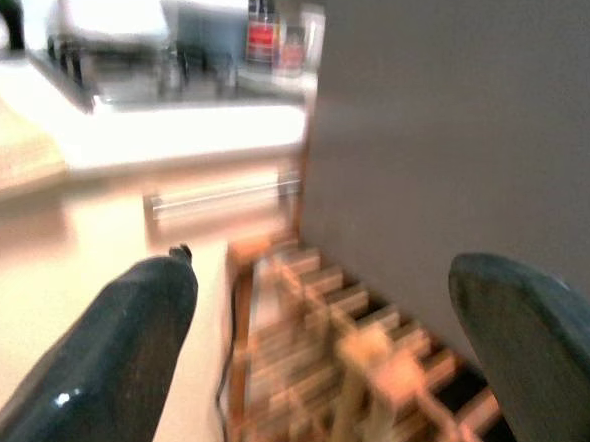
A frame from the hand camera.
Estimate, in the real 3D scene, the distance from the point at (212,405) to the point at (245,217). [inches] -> They're about 13.7 inches apart.
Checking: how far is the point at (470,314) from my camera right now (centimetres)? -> That's 9.3 centimetres.
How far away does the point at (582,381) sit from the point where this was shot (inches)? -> 2.4 inches.
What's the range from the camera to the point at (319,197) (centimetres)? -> About 50.4 centimetres from the camera.
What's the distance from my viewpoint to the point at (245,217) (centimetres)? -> Estimated at 48.4 centimetres.
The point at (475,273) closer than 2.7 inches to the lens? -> No
